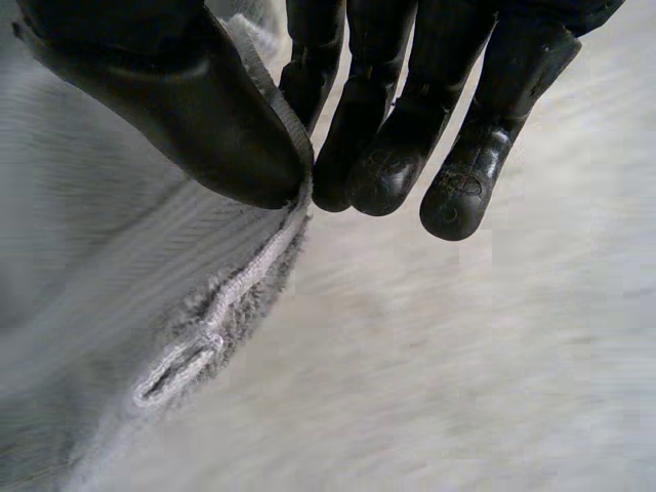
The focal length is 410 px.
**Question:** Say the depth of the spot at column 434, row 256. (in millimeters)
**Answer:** 553

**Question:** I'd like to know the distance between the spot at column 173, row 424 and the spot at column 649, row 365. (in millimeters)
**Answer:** 643

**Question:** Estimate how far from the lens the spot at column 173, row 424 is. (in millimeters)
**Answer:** 468

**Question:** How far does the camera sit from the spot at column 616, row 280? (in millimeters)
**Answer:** 575

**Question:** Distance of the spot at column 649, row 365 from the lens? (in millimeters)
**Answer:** 565

